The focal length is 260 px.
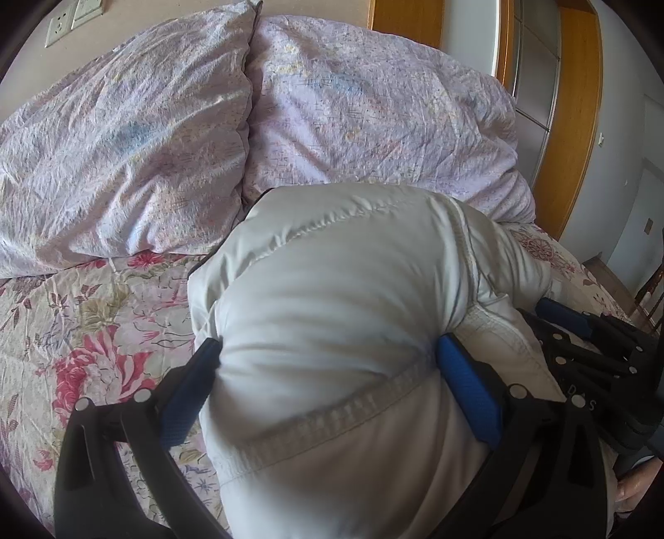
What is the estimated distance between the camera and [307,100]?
0.254 metres

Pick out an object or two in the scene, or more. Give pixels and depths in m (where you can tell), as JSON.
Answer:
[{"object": "socket plate", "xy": [57, 27]}, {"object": "pale grey puffer jacket", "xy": [332, 314], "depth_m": 0.089}]

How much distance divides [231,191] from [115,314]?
182 mm

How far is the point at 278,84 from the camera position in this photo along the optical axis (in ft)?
0.819

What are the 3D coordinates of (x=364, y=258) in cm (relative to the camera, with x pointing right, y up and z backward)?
(1.4, 0.5, -10.1)

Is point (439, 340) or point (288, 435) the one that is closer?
point (288, 435)

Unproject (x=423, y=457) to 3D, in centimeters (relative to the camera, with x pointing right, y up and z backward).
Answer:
(3.2, -6.4, -6.5)

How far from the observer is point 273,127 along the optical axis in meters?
0.271

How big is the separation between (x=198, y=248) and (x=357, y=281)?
0.224m

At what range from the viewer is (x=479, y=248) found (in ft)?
0.397

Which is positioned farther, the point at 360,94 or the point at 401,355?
the point at 360,94

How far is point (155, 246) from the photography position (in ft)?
0.788

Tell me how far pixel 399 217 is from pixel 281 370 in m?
0.084

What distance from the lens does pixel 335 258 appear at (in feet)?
0.328

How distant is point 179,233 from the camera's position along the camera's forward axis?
23.5 centimetres

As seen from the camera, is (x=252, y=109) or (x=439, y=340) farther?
(x=252, y=109)

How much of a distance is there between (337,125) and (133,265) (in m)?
0.289

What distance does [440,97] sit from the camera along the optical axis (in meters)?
0.276
